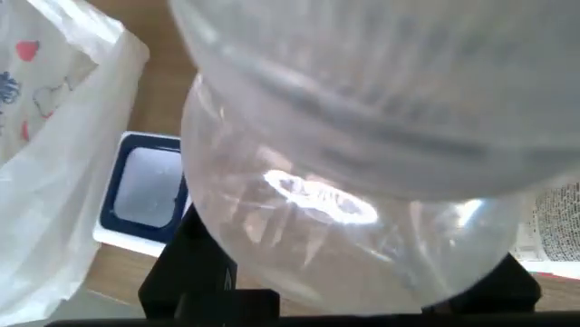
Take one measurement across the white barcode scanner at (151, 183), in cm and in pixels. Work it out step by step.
True span: about 10.9 cm
Edges: (132, 250), (166, 135)
Apparent span = sqrt((166 - 132)^2 + (250 - 135)^2) = 120 px
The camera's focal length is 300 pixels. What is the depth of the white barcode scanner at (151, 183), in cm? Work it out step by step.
Depth = focal length * true span / apparent span = 300 * 10.9 / 120 = 27.2 cm
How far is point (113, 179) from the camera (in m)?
0.276
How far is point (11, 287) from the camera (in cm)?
27.3
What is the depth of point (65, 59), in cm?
39.1
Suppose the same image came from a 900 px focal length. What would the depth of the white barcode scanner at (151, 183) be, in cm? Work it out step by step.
Depth = focal length * true span / apparent span = 900 * 10.9 / 120 = 81.8 cm
